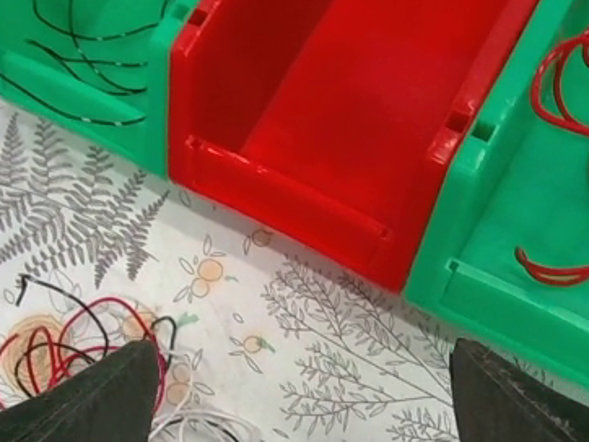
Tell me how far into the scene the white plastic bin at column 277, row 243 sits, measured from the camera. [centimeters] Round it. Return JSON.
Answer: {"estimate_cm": null}
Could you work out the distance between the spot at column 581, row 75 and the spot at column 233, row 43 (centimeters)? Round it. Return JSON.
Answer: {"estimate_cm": 16}
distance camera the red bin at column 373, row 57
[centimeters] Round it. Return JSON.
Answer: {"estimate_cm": 33}
